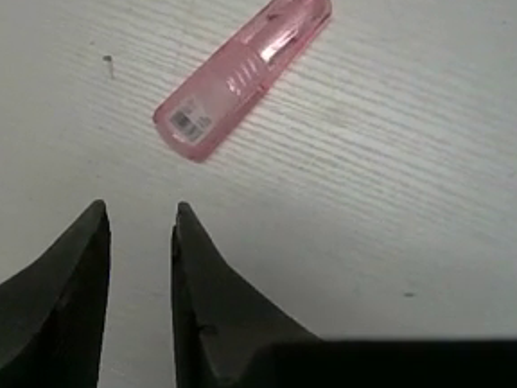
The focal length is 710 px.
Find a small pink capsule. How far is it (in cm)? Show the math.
Pixel: (223, 90)
Endpoints: (225, 45), (268, 88)
Span in pixels = sqrt((268 - 225)^2 + (88 - 45)^2) = 61 px
Actual span ≈ 2.5 cm
Distance from the camera = focal length * actual span / span in pixels = 710 * 2.5 / 61 = 29.1 cm
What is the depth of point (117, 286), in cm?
29.0
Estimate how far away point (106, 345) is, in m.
0.289
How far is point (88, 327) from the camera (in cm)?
10.9
